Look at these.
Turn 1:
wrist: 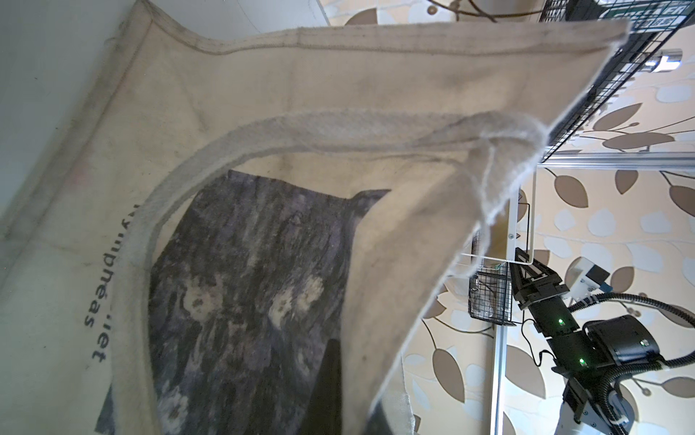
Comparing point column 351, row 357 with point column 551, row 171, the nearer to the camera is point column 351, row 357.
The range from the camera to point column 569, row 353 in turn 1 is 43.4 centimeters.
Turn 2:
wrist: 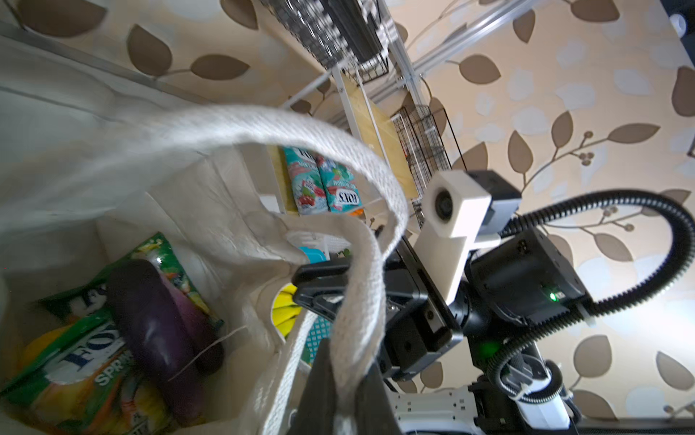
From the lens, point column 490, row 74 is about 68.1 centimeters away.
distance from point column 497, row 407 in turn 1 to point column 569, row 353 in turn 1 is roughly 42.6 centimeters
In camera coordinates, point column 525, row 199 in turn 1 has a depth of 80.6 centimeters.
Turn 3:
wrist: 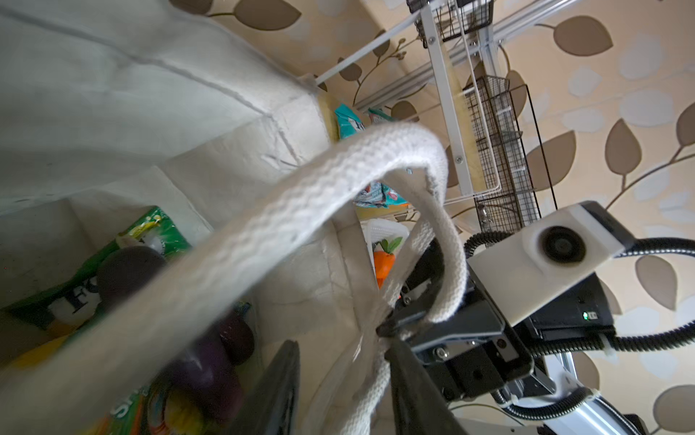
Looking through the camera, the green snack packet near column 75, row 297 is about 20.7 centimeters away.
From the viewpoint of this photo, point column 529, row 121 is 59.2 centimeters away.
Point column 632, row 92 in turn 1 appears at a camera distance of 52.0 centimeters.
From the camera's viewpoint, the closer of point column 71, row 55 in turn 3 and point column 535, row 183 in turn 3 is point column 71, row 55 in turn 3.
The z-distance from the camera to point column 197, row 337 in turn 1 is 14.6 centimeters.
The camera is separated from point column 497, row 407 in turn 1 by 72.7 centimeters.
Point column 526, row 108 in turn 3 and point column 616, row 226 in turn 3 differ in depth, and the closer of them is point column 616, row 226 in turn 3.
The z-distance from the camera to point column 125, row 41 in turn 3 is 8.0 centimeters.
